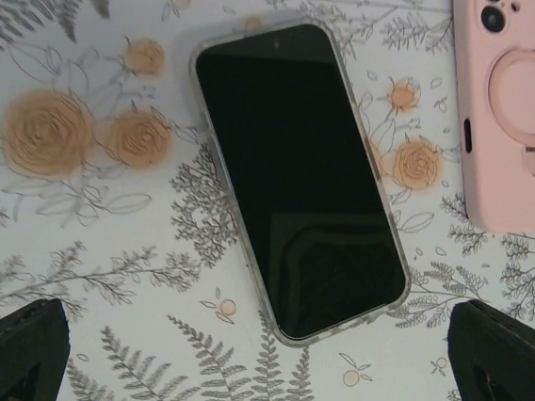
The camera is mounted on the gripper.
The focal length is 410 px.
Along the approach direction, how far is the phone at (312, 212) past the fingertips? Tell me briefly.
9.9 centimeters.

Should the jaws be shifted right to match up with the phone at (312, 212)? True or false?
true

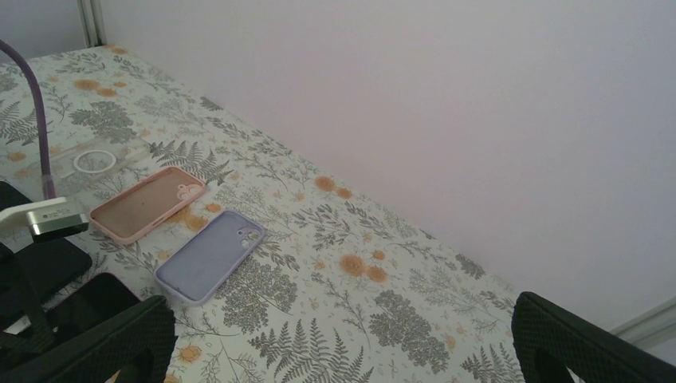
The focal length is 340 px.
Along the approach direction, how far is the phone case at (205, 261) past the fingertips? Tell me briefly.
30.4 centimeters.

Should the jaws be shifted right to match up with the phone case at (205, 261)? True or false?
false

